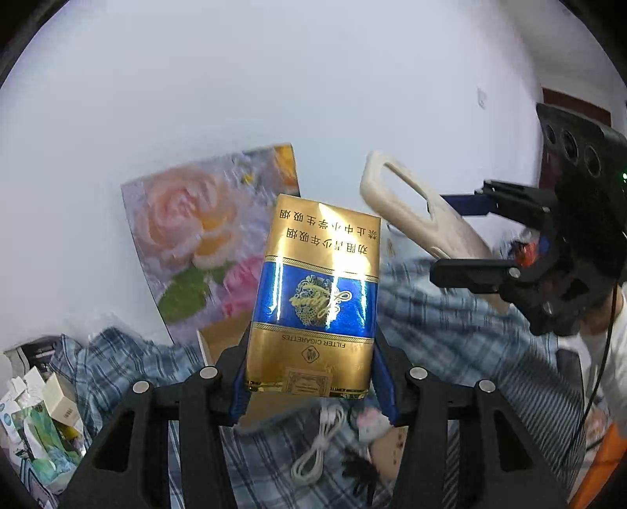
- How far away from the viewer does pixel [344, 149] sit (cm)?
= 47.0
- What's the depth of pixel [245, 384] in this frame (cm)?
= 8.2
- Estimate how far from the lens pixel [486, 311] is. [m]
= 0.375
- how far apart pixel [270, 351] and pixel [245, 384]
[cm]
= 1.7
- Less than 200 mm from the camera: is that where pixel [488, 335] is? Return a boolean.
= False
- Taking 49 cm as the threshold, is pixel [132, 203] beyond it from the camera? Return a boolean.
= False
